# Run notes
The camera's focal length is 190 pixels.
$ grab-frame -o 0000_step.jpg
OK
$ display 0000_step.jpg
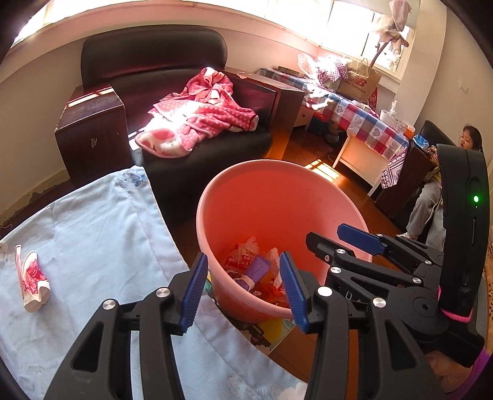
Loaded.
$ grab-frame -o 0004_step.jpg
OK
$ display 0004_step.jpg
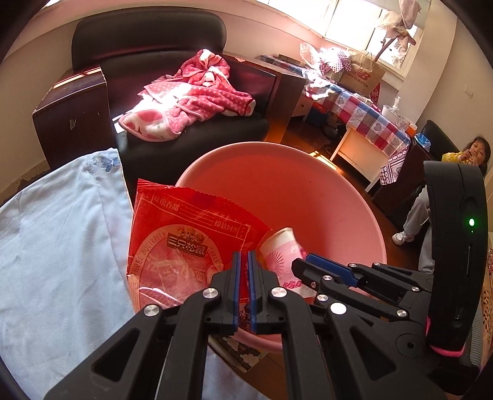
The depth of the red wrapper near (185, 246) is 12cm.
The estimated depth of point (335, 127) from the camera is 162cm.
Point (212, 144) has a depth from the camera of 54cm.
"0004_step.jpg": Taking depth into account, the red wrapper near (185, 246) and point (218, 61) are 86cm apart.
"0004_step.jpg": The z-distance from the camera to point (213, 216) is 12cm.
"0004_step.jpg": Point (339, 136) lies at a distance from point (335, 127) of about 10cm.
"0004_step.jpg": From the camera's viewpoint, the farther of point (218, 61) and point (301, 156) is point (218, 61).
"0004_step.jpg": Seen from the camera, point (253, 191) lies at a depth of 26cm.
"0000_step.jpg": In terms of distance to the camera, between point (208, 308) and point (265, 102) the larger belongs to point (265, 102).
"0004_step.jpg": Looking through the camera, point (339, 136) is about 161cm away.
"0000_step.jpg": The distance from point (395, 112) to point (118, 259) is 164cm.
